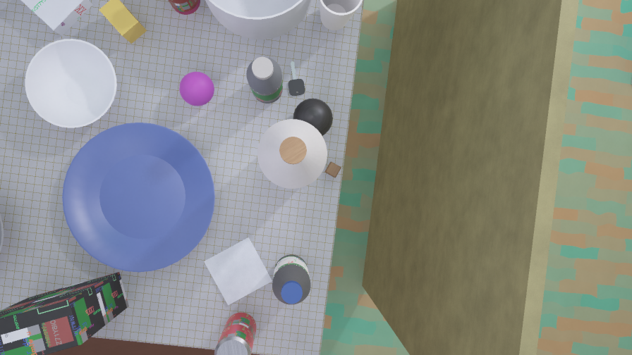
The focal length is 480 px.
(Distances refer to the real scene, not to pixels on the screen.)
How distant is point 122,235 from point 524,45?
686 mm

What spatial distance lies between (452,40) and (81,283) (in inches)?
31.67

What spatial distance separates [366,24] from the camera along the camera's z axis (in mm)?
1586

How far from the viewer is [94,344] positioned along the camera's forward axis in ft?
4.110

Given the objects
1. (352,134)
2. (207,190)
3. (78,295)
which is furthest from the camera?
(352,134)

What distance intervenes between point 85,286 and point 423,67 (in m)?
0.844

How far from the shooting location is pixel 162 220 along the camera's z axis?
82.1 centimetres

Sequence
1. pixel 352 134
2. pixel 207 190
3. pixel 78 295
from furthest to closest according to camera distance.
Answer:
1. pixel 352 134
2. pixel 207 190
3. pixel 78 295

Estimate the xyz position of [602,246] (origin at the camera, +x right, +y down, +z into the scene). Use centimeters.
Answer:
(97.0, 23.3, 163.1)

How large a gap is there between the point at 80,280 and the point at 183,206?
0.215 m

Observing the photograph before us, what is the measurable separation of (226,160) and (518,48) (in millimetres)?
486

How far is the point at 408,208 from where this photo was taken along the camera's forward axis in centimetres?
111.1

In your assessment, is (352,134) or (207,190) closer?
(207,190)

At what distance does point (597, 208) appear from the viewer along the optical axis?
163.0cm

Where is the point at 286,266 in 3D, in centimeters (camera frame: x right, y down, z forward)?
(-4.6, 13.6, 73.0)

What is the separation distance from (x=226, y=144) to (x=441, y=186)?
15.73 inches

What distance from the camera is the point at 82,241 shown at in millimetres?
796

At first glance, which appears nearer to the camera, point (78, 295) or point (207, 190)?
point (78, 295)

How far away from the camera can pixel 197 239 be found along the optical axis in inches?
31.77

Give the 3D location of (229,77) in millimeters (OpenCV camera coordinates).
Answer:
(-150, -173, 832)

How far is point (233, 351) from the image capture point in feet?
2.292

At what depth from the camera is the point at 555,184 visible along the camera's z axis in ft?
1.799

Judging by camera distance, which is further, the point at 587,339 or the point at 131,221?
the point at 587,339
